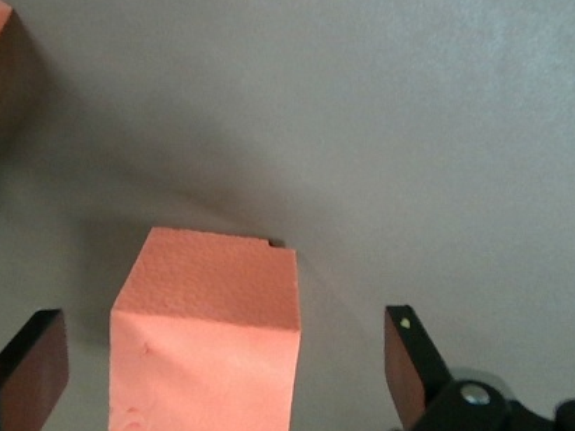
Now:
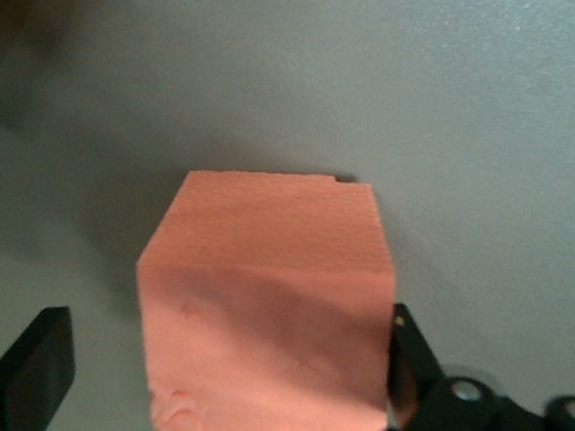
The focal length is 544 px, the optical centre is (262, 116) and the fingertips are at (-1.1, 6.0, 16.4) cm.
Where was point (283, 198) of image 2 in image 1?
[225, 258]
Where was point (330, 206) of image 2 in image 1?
[261, 268]
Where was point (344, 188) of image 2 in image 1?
[274, 252]
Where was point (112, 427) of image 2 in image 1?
out of view
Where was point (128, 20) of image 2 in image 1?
[80, 110]
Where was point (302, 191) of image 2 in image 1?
[241, 253]
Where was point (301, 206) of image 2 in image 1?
[239, 267]
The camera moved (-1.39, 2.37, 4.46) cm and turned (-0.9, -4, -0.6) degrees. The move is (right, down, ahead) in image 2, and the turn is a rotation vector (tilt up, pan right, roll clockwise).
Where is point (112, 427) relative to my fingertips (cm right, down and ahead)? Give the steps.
Same point in image 1: out of view, so can't triangulate
Estimated depth ≈ 20.7 cm
Right of the camera ≈ -5.8 cm
Down from the camera ≈ 12.0 cm
Offset = (right, down, depth) − fingertips = (-5.8, 12.0, 20.7) − (-1.1, 6.0, 16.4) = (-4.7, 6.0, 4.3) cm
Between the fingers? no
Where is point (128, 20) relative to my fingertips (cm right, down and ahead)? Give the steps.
Same point in image 1: (80, 110)
Lens distortion: small
Without the rotation = (80, 110) rotated by (0.9, 4, 0.6) degrees = (121, 100)
Parallax in y = 100 − 20 = 80 px
Pixels from centre = 100 − 116 = -16 px
Depth = (focal length × move down − pixels from centre × move ahead) / parallax = (544 × 2.37 − (-16) × 4.46) / 80 = (1289.28 − (-71.36)) / 80 = 1360.64 / 80 = 17.0 cm
Right of the camera = (x − centre x) × depth / focal length = (128 − 262) × 17.0 / 544 = -4.2 cm
Down from the camera = (y − centre y) × depth / focal length = (20 − 116) × 17.0 / 544 = -3.0 cm
Offset = (right, down, depth) − fingertips = (-4.2, -3.0, 17.0) − (-1.1, 6.0, 16.4) = (-3.1, -9.0, 0.6) cm
Between the fingers? no
